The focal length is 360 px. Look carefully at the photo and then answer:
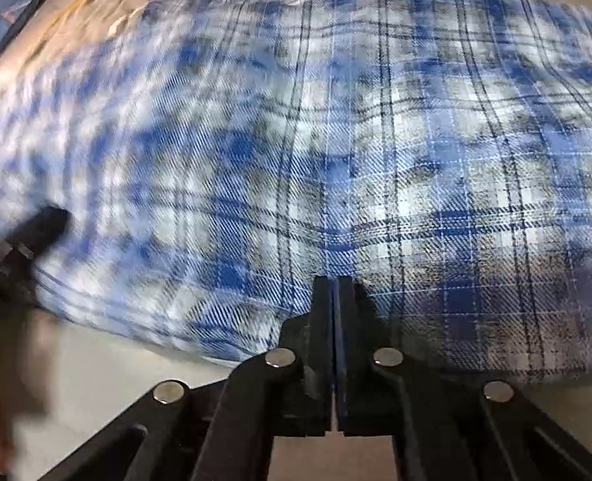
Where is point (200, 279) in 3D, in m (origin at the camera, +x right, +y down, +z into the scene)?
(-0.037, 0.016, 0.135)

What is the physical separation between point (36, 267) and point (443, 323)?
0.205m

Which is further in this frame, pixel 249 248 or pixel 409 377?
pixel 249 248

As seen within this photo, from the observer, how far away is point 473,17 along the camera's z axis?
151mm

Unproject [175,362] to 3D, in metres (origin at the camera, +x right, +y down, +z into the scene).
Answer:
(-0.051, 0.053, 0.139)

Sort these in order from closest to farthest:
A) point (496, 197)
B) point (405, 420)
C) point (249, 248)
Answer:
1. point (405, 420)
2. point (496, 197)
3. point (249, 248)

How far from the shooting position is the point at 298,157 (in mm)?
145

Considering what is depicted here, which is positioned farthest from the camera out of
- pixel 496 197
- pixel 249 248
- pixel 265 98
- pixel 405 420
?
pixel 265 98

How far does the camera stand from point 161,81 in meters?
0.170

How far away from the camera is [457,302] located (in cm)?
10.8

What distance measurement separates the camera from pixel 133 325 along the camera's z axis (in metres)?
0.137

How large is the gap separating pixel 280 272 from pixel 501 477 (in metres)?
0.099

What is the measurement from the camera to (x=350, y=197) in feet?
0.436

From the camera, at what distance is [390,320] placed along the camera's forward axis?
0.112 meters

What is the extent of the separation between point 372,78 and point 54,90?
238 mm

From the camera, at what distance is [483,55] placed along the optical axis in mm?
145

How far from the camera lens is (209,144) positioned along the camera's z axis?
15.1cm

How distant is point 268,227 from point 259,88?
7.3 cm

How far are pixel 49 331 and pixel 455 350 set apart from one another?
0.198 meters

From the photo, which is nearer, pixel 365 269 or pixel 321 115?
pixel 365 269

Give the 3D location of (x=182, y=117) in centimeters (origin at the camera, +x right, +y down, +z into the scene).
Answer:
(-5.5, -5.7, 15.8)

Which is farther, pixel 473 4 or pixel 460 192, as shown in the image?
pixel 473 4

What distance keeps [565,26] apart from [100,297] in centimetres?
29.1
